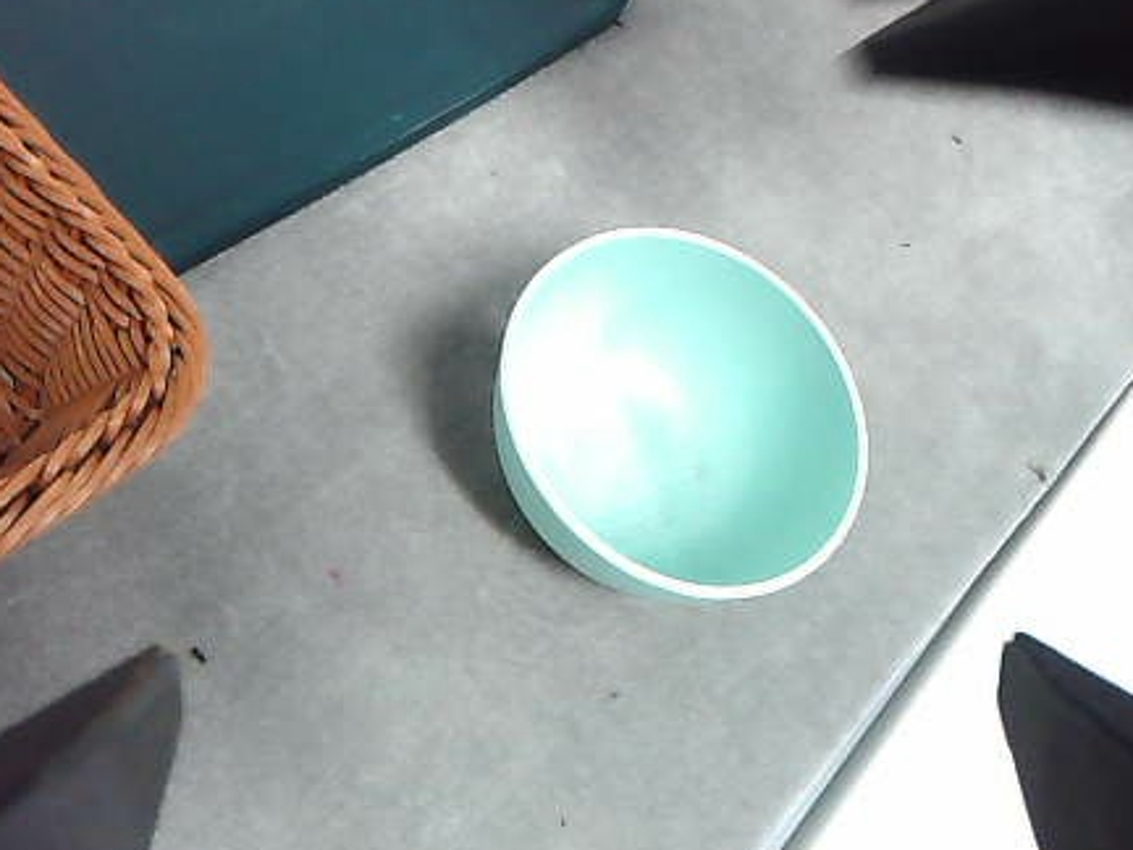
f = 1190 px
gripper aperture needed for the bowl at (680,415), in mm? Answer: About 119 millimeters
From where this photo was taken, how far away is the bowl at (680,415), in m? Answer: About 0.422 meters
